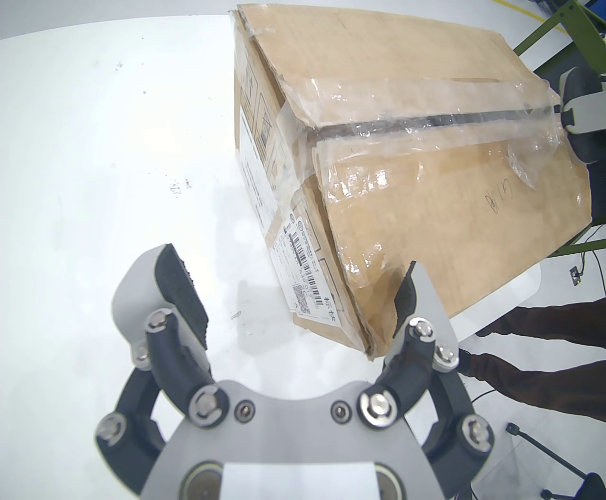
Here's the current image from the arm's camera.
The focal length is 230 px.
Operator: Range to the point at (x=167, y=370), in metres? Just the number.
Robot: 0.070
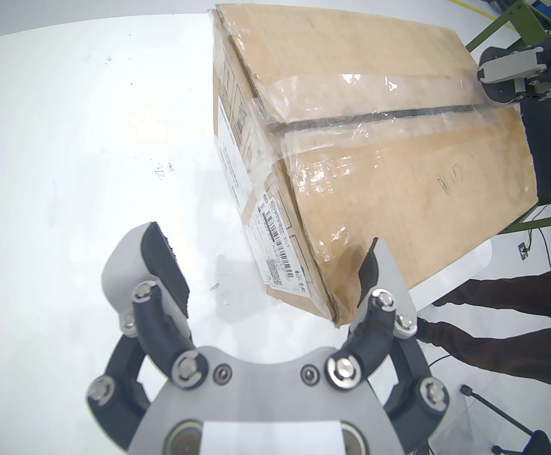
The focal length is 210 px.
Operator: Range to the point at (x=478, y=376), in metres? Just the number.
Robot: 1.143
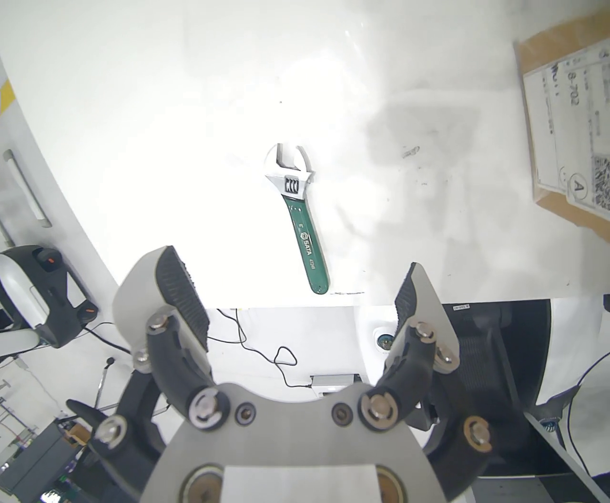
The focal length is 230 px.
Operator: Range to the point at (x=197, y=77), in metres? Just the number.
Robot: 0.186
